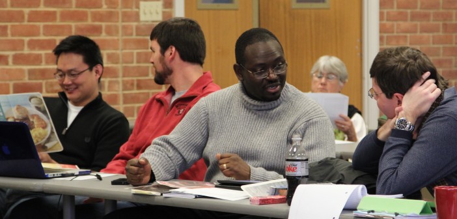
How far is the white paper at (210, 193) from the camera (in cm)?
451.6
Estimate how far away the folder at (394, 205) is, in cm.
375.2
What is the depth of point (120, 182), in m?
5.16
